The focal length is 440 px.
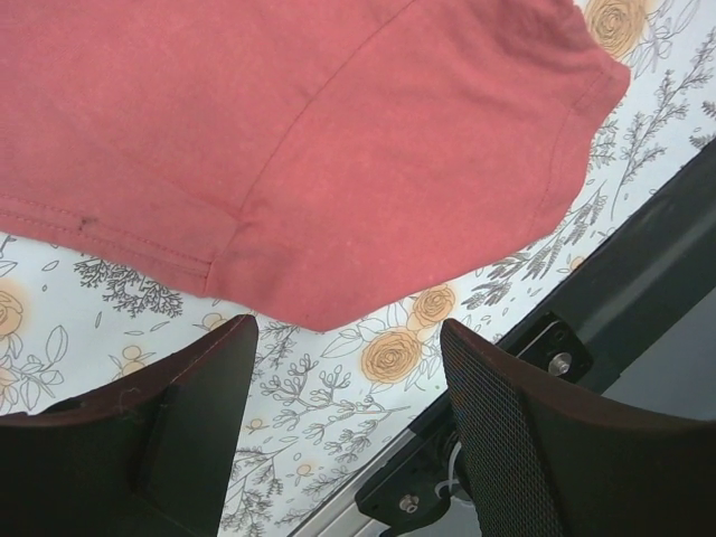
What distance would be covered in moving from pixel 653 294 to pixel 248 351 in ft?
1.032

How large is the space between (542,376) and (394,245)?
0.148m

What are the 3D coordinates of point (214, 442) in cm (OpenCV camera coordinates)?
(-3.3, 4.1, 10.7)

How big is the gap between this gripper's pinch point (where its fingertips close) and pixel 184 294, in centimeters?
10.2

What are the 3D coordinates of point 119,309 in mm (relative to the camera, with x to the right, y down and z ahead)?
(-109, 17, 206)

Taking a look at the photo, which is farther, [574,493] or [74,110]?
[74,110]

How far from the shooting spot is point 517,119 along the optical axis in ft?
0.746

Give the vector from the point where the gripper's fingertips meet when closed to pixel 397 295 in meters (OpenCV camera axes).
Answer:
(0.029, -0.005, 0.101)

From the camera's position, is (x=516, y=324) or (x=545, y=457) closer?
(x=545, y=457)

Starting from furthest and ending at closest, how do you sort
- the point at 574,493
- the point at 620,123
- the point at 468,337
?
the point at 620,123
the point at 468,337
the point at 574,493

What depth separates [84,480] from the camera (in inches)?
2.23

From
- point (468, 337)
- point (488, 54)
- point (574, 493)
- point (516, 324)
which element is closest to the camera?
point (574, 493)

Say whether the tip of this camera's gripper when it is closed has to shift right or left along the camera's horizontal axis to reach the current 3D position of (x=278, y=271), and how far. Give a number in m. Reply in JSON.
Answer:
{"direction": "left", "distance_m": 0.035}

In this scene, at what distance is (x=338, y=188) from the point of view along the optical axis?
0.701 feet

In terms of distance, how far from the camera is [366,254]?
0.765ft

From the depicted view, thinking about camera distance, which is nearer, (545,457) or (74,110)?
(545,457)

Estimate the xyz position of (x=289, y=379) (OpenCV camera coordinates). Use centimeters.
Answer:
(-3.5, 6.2, 25.3)

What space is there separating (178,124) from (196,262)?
0.062 meters

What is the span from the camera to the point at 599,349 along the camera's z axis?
0.329 m

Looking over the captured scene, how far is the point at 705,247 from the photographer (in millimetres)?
318

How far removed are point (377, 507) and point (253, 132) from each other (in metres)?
0.275

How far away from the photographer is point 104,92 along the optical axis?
16.8 centimetres

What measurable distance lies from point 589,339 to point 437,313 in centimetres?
13.7

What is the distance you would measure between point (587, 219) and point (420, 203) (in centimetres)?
11.9

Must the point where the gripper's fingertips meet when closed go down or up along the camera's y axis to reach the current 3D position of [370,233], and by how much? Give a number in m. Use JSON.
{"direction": "up", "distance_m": 0.038}

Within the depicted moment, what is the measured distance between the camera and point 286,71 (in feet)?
0.607

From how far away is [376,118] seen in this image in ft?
0.673
